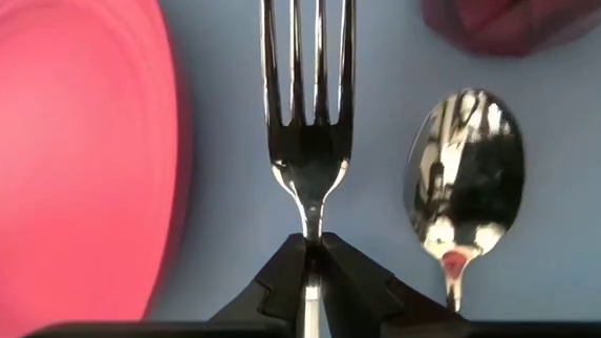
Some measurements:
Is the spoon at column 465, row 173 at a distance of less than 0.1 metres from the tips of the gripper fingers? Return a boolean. True
